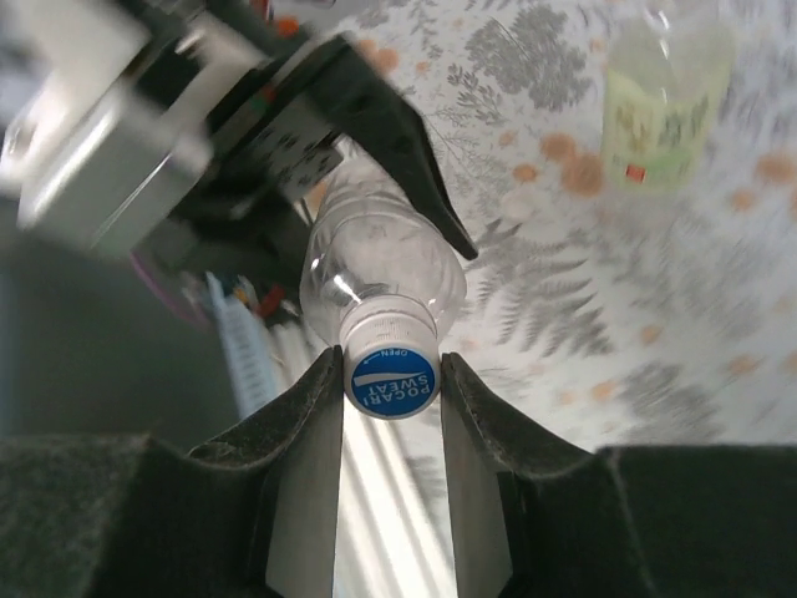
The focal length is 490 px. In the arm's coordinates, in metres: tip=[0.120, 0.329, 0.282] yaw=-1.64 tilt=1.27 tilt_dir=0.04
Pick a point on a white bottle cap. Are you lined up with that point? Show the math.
White bottle cap: at (389, 333)
Where the gripper would land if lowered straight down: (395, 360)
Offset right in the image ≈ 0.003 m
Offset up in the image ≈ 0.005 m
Image right, in the arm's axes = (cos(yaw), sin(yaw)) = (cos(-1.64), sin(-1.64)) = (-0.069, -0.998)
Image up, in the arm's axes = (-sin(yaw), cos(yaw)) = (0.998, -0.069)
Move = offset right * image right + offset up * image up = 0.003 * (-0.069, -0.998) + 0.005 * (0.998, -0.069) = (0.005, -0.003) m
Target = tip + move = (0.120, 0.329) + (0.005, -0.003) = (0.125, 0.326) m
Distance to move = sqrt(0.005^2 + (-0.003)^2) = 0.006 m
Lined up (within 0.02 m)? 0.006 < 0.02, so yes
